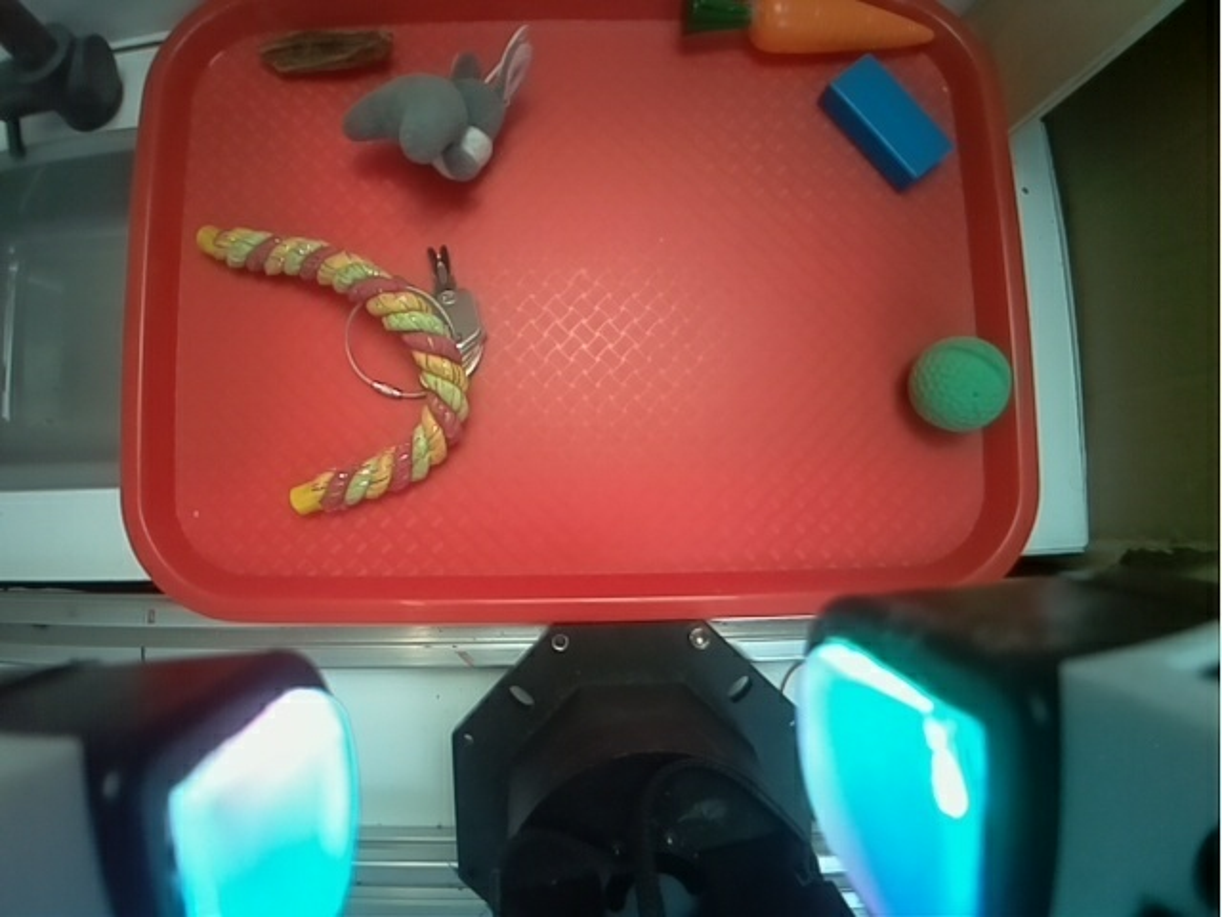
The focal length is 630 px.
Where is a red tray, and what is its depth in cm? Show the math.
Pixel: (573, 562)
Opposite edges: (128, 311), (1024, 311)
Size in pixels = 1024 - 128 = 896 px
Actual size: about 42.1 cm
Distance = focal length * actual size / size in pixels = 630 * 42.1 / 896 = 29.6 cm
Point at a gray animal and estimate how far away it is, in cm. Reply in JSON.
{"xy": [434, 113], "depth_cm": 24.7}
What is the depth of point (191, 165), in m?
0.296
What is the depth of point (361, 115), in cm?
26.0
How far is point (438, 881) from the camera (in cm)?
28.3
